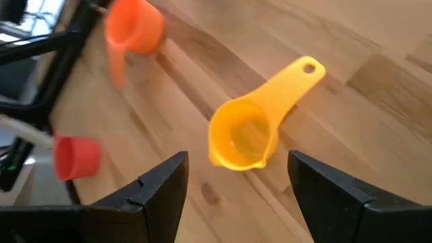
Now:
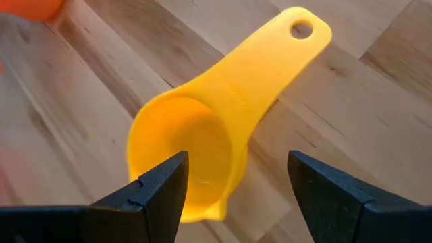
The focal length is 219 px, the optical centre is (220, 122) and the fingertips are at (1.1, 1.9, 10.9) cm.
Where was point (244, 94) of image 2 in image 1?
[277, 102]
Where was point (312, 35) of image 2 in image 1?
[314, 72]
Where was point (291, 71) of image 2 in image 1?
[302, 91]
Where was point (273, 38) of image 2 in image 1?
[293, 73]
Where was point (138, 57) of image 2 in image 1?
[210, 79]
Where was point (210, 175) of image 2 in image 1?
[255, 151]
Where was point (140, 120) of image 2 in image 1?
[217, 115]
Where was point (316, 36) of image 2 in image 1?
[316, 73]
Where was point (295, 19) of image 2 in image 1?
[305, 63]
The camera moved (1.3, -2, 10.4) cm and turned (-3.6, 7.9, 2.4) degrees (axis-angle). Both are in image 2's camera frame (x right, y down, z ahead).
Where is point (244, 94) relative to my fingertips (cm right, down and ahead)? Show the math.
In image 1: (277, 102)
Lens distortion: small
With the camera's turn undone = (277, 102) rotated by (3.6, -7.9, -2.4) degrees = (245, 87)
Disparity in y = 87 − 94 = -7 px, too small to triangulate
Estimated depth ≈ 10.7 cm
Right of the camera = (x − centre x) × depth ÷ focal length = (244 − 220) × 10.7 ÷ 219 = 1.2 cm
Down from the camera = (y − centre y) × depth ÷ focal length = (94 − 122) × 10.7 ÷ 219 = -1.4 cm
From the fingertips = (right, down, depth) − fingertips = (1.2, -1.4, 10.7) − (1.1, 1.9, 10.9) = (0.1, -3.3, -0.2) cm
Between the fingers? no
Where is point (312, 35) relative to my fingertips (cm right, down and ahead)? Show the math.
In image 1: (314, 72)
Lens distortion: small
With the camera's turn undone = (314, 72) rotated by (3.6, -7.9, -2.4) degrees = (279, 57)
Disparity in x = 279 − 312 = -33 px
Pixels from centre = 279 − 220 = 59 px
Depth = (focal length × move right − pixels from centre × move ahead) ÷ disparity = (219 × 1.3 − 59 × 10.4) ÷ (-33) = (284.7 − 613.6) ÷ (-33) = -328.9 ÷ (-33) = 10.0 cm
Right of the camera = (x − centre x) × depth ÷ focal length = (312 − 220) × 10.0 ÷ 219 = 4.2 cm
Down from the camera = (y − centre y) × depth ÷ focal length = (35 − 122) × 10.0 ÷ 219 = -4.0 cm
From the fingertips = (right, down, depth) − fingertips = (4.2, -4.0, 10.0) − (1.1, 1.9, 10.9) = (3.1, -5.9, -0.9) cm
Between the fingers? no
